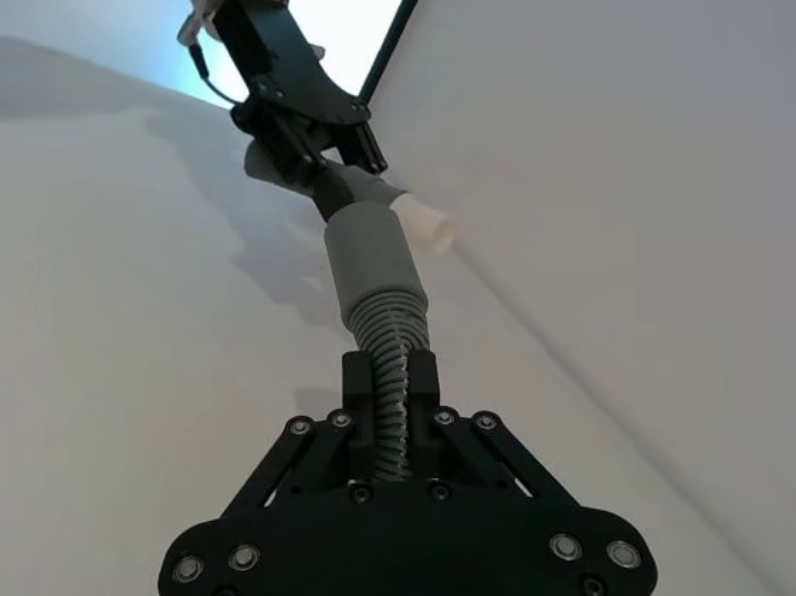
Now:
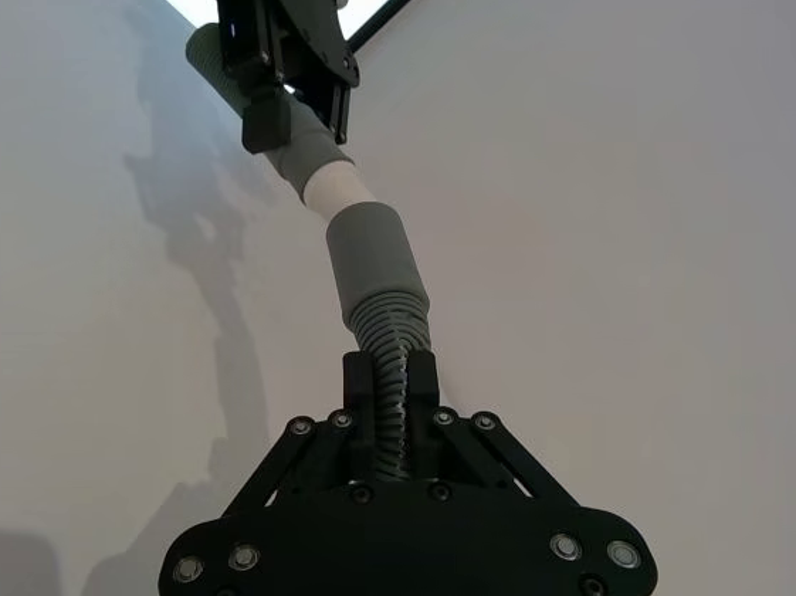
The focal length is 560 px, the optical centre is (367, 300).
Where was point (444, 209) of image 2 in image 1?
[498, 191]
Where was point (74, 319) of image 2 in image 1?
[161, 421]
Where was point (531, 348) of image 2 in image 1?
[623, 298]
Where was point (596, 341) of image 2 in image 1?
[686, 269]
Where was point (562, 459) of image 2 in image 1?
[690, 400]
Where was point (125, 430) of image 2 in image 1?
[221, 501]
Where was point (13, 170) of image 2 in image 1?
[89, 316]
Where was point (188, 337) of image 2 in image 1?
[260, 404]
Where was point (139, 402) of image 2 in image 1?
[229, 473]
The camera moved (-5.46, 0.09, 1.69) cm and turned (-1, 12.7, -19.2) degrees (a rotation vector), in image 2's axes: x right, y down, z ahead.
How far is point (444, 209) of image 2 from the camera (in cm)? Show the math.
Match in image 1: (498, 191)
Lens distortion: small
With the camera's turn undone = (498, 191) rotated by (1, -12.7, 19.2) degrees = (403, 212)
Parallax in x = 403 - 444 = -41 px
Pixels from centre = 403 - 367 = 36 px
Depth = (focal length · move right - pixels from centre · move ahead) / parallax = (560 · (-5.46) - 36 · 1.69) / (-41) = (-3057.6 - 60.84) / (-41) = -3118.44 / (-41) = 76.1 cm
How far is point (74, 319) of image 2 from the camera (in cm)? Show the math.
Match in image 1: (161, 421)
Lens distortion: small
With the camera's turn undone = (161, 421) rotated by (1, -12.7, 19.2) degrees = (-24, 320)
Parallax in x = -24 - 74 = -98 px
Pixels from centre = -24 - 367 = -391 px
Depth = (focal length · move right - pixels from centre · move ahead) / parallax = (560 · (-5.46) - (-391) · 1.69) / (-98) = (-3057.6 - (-660.79)) / (-98) = -2396.81 / (-98) = 24.5 cm
